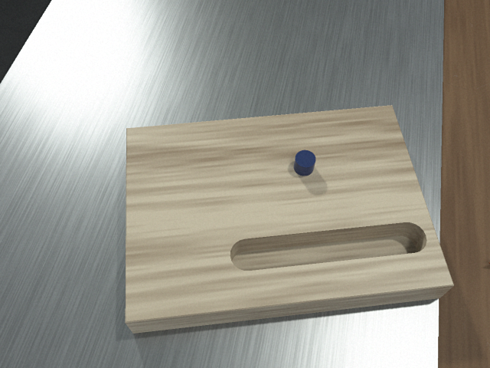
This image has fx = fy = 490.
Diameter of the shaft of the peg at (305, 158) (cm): 1.1 cm
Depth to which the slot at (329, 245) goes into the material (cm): 1.6 cm
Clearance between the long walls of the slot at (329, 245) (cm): 1.7 cm
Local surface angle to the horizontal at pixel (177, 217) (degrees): 0 degrees
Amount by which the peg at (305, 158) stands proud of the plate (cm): 0.9 cm
